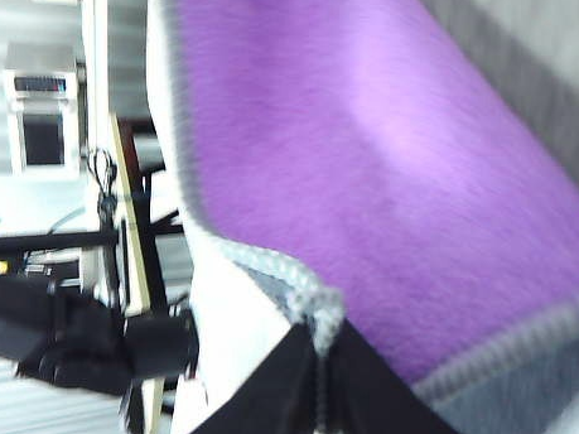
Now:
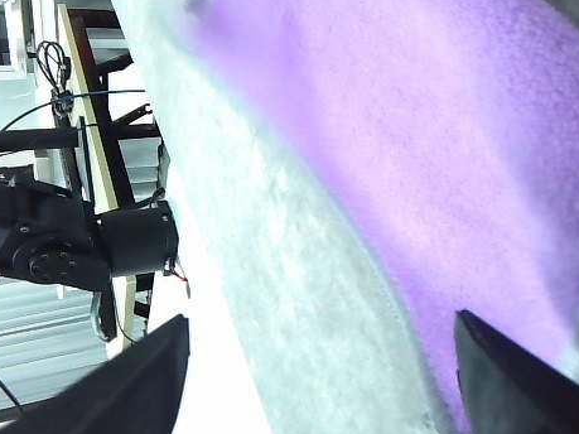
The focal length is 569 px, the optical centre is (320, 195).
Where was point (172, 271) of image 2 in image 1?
[192, 376]
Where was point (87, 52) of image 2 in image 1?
[132, 157]
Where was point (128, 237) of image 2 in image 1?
[151, 344]
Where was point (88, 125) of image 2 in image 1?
[129, 228]
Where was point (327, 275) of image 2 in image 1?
hidden
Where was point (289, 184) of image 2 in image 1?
hidden
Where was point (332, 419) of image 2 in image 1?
out of view
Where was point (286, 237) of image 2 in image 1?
hidden
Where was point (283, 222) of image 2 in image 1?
hidden
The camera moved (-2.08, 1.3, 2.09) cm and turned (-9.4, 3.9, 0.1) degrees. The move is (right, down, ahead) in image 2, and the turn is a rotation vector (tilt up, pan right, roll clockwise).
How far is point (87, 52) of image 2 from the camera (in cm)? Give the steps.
In image 1: (132, 157)
Lens distortion: small
With the camera's turn undone = (132, 157) rotated by (9.4, -3.9, -0.1) degrees = (82, 59)
Disparity in y = 59 - 52 = 7 px, too small to triangulate
Estimated depth ≈ 134.8 cm
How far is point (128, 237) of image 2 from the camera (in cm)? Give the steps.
In image 1: (151, 344)
Lens distortion: small
With the camera's turn undone = (151, 344) rotated by (9.4, -3.9, -0.1) degrees = (114, 250)
Disparity in x = 114 - 128 = -14 px
Pixels from centre = 114 - 320 = -206 px
Depth = (focal length × move right - pixels from centre × move ahead) / disparity = (569 × (-2.08) - (-206) × 2.09) / (-14) = (-1183.52 - (-430.54)) / (-14) = -752.98 / (-14) = 53.8 cm
